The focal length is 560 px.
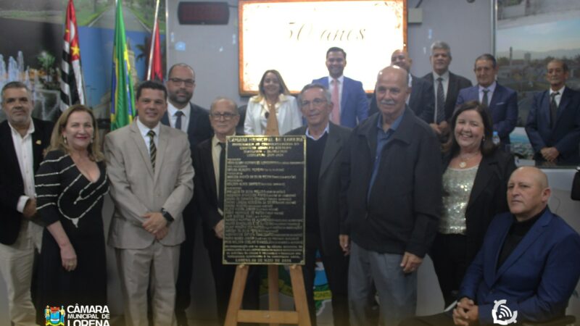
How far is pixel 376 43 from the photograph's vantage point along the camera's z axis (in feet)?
21.6

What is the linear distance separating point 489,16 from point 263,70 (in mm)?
2691

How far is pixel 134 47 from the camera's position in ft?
20.9

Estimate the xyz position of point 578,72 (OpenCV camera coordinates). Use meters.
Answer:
(3.10, -0.97, 6.02)

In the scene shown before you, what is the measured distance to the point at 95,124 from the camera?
332cm

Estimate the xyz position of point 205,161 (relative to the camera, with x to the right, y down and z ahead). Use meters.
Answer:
(-0.55, -0.01, 3.62)

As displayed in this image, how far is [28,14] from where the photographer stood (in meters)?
4.87

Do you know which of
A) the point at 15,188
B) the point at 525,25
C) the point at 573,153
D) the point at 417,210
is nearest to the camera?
the point at 417,210

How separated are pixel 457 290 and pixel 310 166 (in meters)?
1.11

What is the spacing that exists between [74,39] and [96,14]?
828 millimetres

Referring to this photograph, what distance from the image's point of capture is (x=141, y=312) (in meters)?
3.37

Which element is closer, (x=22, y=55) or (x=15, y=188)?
(x=15, y=188)

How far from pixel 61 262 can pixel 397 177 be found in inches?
76.1

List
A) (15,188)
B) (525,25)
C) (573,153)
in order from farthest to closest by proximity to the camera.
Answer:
(525,25)
(573,153)
(15,188)

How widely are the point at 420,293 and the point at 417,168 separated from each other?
4.11ft

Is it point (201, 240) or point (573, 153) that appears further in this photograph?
point (573, 153)

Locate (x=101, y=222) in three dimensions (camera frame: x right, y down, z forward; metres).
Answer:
(-1.11, 0.35, 3.29)

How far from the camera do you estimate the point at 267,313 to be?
3158 mm

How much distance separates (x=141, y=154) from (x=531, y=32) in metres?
4.73

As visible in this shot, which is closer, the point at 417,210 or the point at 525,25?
the point at 417,210

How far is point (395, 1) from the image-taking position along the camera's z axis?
650 cm

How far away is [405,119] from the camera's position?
301 cm

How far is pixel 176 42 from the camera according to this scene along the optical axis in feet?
22.2
